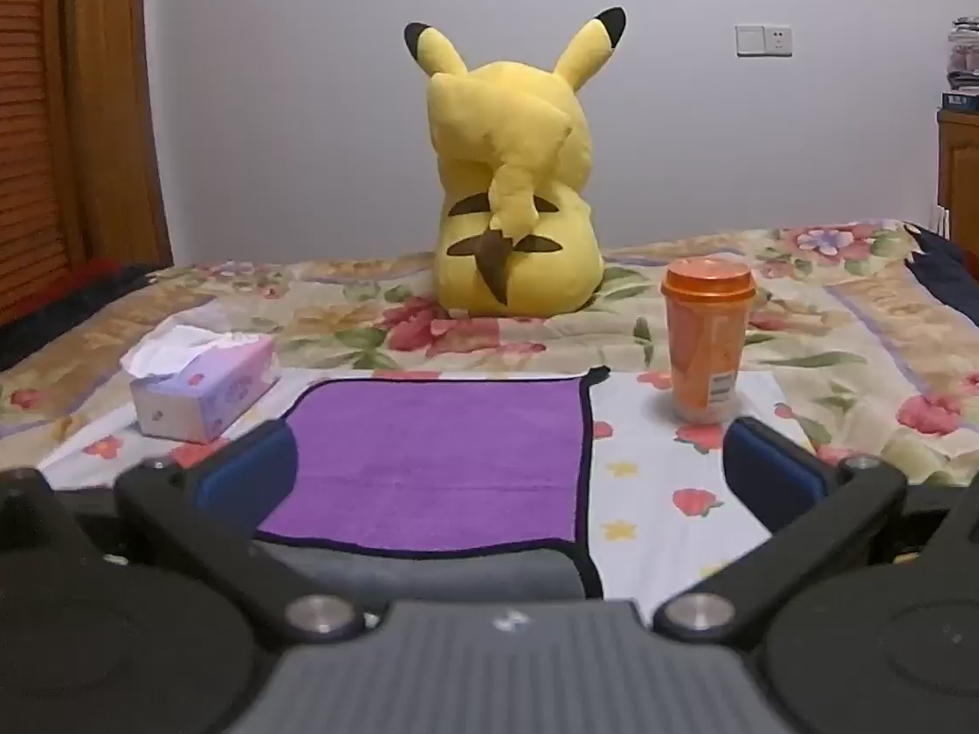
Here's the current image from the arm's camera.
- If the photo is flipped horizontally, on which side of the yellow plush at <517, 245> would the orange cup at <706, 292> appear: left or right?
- Left.
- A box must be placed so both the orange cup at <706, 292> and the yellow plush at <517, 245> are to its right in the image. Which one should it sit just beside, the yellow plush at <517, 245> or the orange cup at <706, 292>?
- The yellow plush.
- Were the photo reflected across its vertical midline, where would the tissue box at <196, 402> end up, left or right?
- Right.
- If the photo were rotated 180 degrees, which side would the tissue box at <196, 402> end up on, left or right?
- Right.
